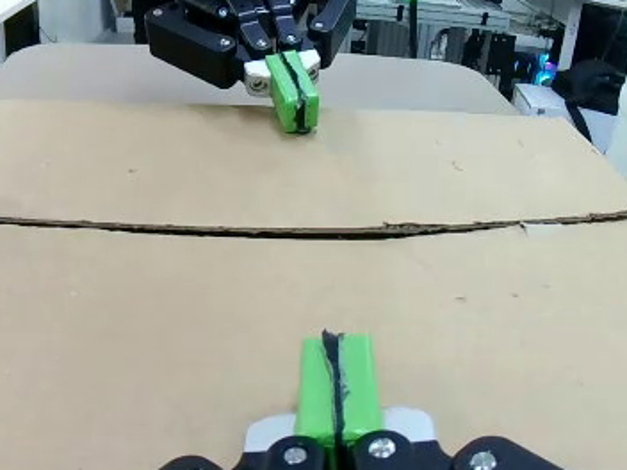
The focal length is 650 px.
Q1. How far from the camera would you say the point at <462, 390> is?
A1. Seen from the camera, the point at <462, 390> lies at a depth of 16.4 cm.

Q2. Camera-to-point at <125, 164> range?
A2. The point at <125, 164> is at a depth of 25.8 cm.

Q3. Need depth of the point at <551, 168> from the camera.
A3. The point at <551, 168> is at a depth of 28.6 cm.

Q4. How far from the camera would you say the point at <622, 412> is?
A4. By my estimate, the point at <622, 412> is 15.9 cm from the camera.

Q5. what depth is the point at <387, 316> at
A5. The range from the camera to the point at <387, 316> is 18.9 cm.

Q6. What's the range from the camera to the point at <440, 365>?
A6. Seen from the camera, the point at <440, 365> lies at a depth of 17.2 cm.

